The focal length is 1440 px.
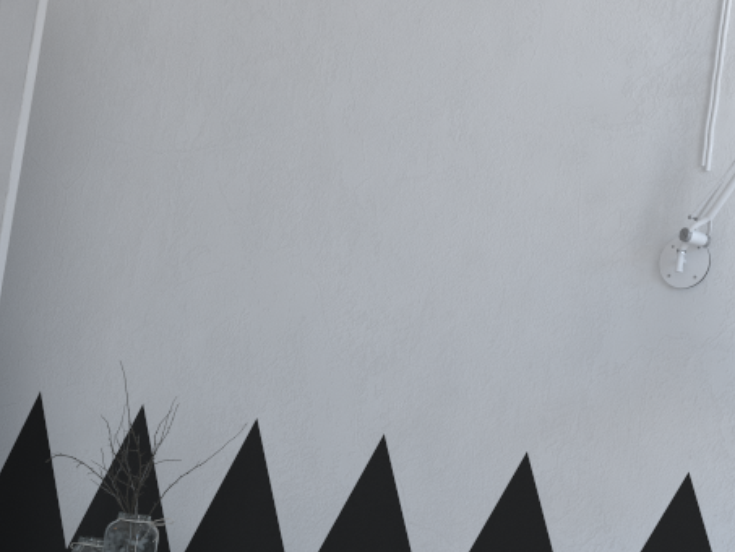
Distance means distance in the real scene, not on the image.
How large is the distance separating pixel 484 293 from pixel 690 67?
0.55 metres

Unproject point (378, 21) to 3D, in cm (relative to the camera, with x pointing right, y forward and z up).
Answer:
(3, 297, 51)

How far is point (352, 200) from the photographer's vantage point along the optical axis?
2918mm

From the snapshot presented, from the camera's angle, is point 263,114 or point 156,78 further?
point 156,78

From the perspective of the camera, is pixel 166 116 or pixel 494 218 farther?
pixel 166 116

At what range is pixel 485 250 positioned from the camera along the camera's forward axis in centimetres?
272

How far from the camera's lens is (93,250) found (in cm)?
330

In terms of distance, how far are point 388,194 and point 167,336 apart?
2.00ft

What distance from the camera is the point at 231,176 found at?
311 centimetres

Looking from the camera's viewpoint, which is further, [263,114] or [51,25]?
[51,25]

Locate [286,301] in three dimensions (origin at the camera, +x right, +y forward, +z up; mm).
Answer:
(-165, 2962, -53)

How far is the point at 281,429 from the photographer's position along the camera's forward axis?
2.91 m

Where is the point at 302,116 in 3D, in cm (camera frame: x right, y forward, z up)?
(-13, 303, 33)

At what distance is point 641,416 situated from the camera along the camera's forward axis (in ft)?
8.12

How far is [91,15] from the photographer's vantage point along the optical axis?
3.44 meters

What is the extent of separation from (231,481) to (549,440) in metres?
0.73

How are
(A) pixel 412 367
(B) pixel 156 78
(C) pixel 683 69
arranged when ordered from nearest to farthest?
(C) pixel 683 69 → (A) pixel 412 367 → (B) pixel 156 78

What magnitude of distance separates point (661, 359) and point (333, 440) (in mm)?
702

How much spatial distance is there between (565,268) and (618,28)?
45 centimetres

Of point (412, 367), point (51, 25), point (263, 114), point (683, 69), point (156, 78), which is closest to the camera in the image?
point (683, 69)

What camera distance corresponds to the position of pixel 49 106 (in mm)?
3466

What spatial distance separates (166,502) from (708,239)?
4.23ft

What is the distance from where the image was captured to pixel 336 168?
9.70 ft
